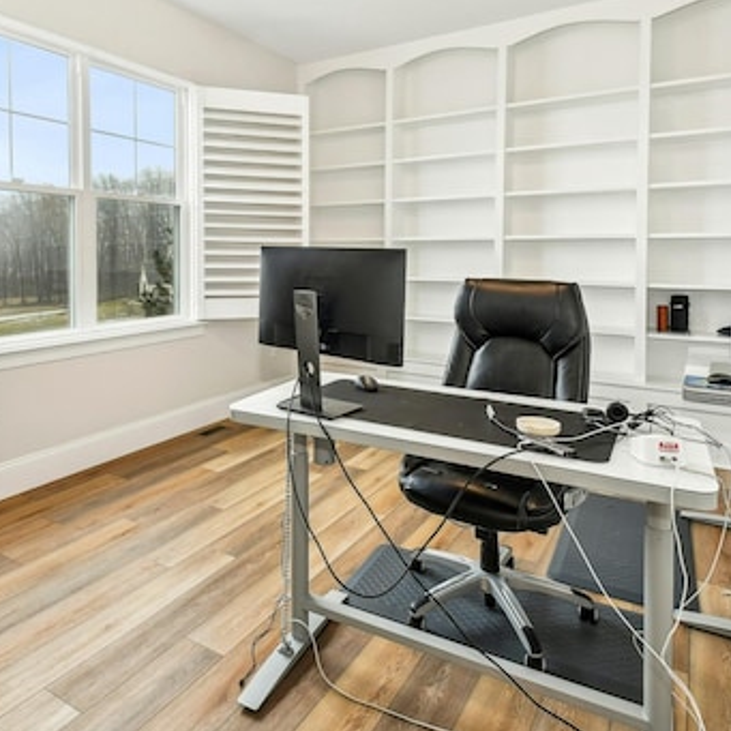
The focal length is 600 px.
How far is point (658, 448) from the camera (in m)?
1.381
